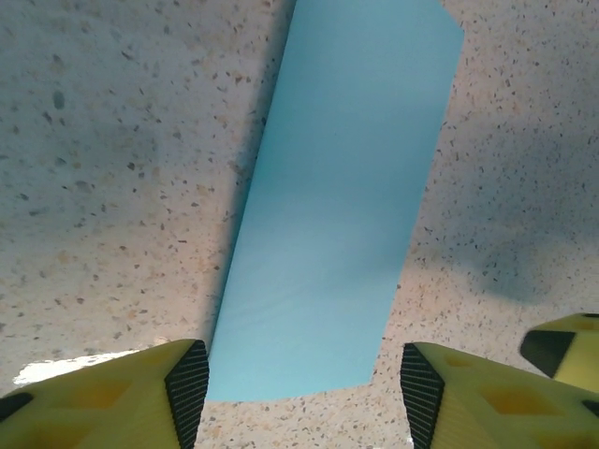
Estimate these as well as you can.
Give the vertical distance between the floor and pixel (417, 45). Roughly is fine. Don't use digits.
zero millimetres
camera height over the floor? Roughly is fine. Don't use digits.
one hundred forty-five millimetres
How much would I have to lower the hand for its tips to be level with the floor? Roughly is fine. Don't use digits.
sixty-nine millimetres
